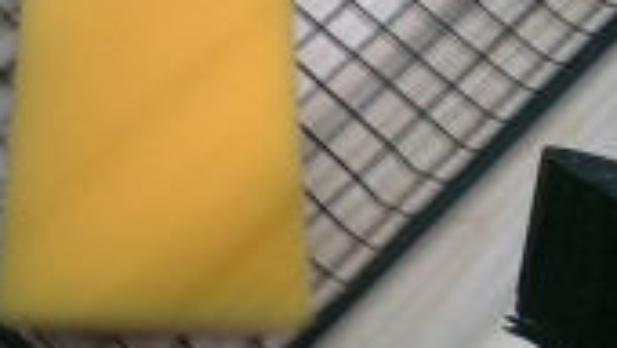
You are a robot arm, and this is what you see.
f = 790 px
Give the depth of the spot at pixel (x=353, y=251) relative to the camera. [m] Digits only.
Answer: 0.215
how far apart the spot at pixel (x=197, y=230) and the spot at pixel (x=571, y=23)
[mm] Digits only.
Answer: 134
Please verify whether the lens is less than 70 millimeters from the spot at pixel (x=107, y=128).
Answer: No
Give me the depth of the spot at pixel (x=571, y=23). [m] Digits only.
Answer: 0.245
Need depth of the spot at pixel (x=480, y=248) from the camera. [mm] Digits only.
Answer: 221
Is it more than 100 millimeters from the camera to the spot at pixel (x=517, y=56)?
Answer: Yes
